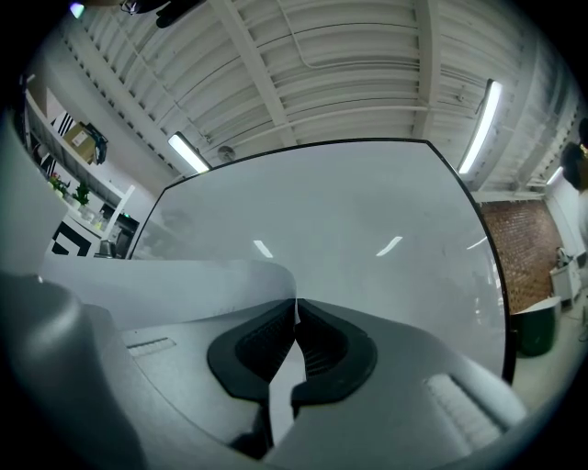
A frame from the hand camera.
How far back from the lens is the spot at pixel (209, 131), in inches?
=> The camera is 54.1 in from the spot at pixel (209, 131).
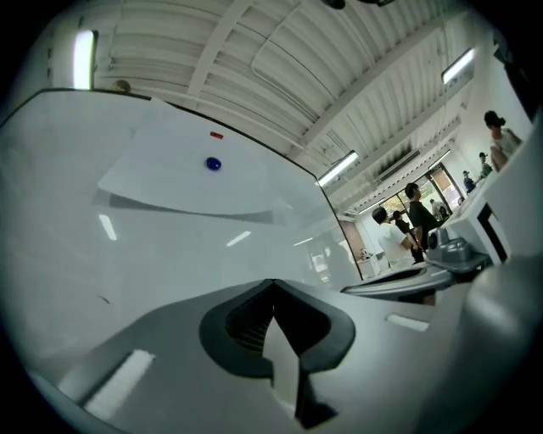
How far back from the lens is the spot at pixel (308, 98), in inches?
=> The camera is 46.7 in from the spot at pixel (308, 98).
